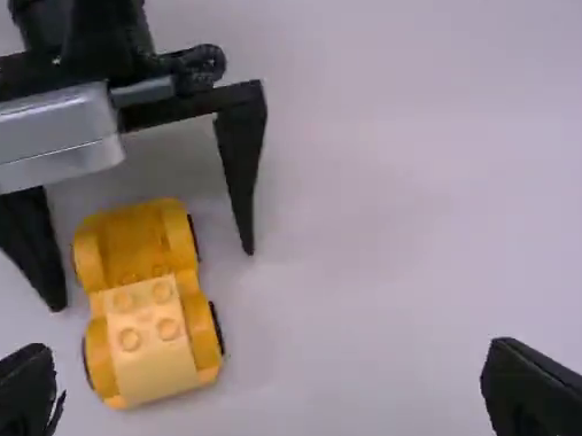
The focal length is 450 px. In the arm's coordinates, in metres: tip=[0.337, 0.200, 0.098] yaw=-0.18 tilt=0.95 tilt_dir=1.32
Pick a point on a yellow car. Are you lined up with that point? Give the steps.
Yellow car: at (154, 339)
Spot straight below the gripper: (243, 408)
Error right in the image ≈ -0.040 m
Error up in the image ≈ 0.024 m
Image right, in the arm's axes = (cos(yaw), sin(yaw)) = (cos(-0.18), sin(-0.18)) = (0.984, -0.179)
Image up, in the arm's axes = (-sin(yaw), cos(yaw)) = (0.179, 0.984)
Move = error right × image right + error up × image up = -0.040 × (0.984, -0.179) + 0.024 × (0.179, 0.984) = (-0.035, 0.031) m
Target = tip + move = (0.337, 0.200) + (-0.035, 0.031) = (0.302, 0.231) m
Distance to move = √((-0.035)² + 0.031²) = 0.047 m
Lined up (within 0.02 m)? 0.047 ≥ 0.02, so no
